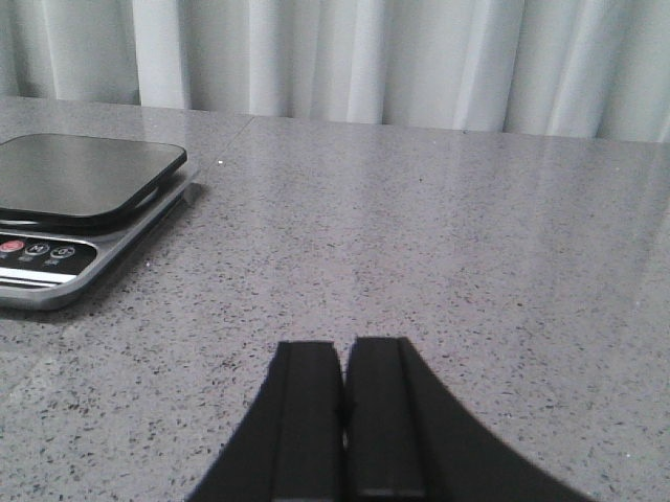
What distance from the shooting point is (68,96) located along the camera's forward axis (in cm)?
69.7

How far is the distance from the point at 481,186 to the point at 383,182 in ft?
0.30

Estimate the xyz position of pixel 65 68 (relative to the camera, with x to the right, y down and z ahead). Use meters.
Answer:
(-0.349, -0.224, 0.683)

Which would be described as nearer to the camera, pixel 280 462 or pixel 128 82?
pixel 280 462

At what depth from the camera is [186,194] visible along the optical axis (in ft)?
1.37

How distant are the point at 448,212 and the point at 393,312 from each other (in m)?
0.16

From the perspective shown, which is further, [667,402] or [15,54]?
[15,54]

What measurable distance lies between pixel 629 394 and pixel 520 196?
253 mm

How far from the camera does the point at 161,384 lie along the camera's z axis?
0.23 meters

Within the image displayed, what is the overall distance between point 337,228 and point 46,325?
198 mm

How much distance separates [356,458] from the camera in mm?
75

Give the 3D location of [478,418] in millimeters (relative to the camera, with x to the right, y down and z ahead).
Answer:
(63, 77, 222)

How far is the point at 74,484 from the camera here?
18.3 centimetres

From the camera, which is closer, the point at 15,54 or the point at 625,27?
the point at 625,27

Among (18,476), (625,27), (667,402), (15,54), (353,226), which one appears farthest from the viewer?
(15,54)

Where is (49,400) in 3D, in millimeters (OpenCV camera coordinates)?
(-118, 67, 218)

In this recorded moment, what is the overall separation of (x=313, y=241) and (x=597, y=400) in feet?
0.65

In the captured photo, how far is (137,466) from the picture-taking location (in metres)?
0.19

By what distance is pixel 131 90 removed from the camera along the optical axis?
28.75 inches

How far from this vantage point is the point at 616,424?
224 millimetres

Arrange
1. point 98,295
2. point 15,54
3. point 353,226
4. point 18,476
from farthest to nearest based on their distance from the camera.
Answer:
point 15,54 > point 353,226 > point 98,295 > point 18,476

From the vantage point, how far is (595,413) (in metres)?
0.23

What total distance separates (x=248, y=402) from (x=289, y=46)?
1.792 ft
